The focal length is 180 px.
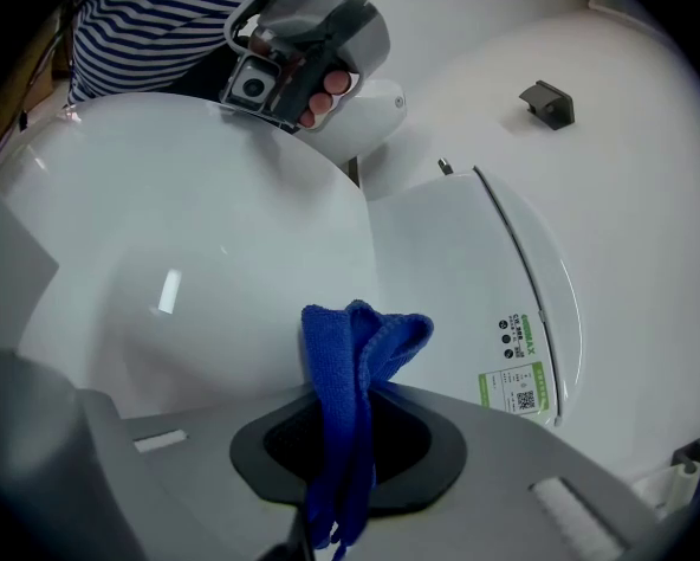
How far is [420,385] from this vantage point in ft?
0.62

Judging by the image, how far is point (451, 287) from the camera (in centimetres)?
20.9

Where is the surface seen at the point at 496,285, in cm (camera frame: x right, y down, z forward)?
(17.5, 0.5, 17.8)

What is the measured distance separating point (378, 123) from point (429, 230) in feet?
2.65

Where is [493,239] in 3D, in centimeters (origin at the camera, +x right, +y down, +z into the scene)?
(18.5, -5.4, 19.1)

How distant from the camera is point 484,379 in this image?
15.1 centimetres

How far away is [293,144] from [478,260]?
0.27m

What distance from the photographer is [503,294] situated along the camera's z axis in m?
0.17

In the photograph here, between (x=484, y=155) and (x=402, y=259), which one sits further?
(x=484, y=155)

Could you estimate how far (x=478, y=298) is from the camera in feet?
0.61

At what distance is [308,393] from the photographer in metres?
0.08

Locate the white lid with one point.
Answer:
(198,268)

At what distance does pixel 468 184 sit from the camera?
225 millimetres

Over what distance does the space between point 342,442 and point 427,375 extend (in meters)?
0.16

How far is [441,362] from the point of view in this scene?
18.7 centimetres

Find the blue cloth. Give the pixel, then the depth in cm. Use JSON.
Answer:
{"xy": [355, 385], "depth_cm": 8.3}

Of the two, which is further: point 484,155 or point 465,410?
point 484,155

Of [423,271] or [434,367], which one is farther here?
[423,271]

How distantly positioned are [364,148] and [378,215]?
779mm
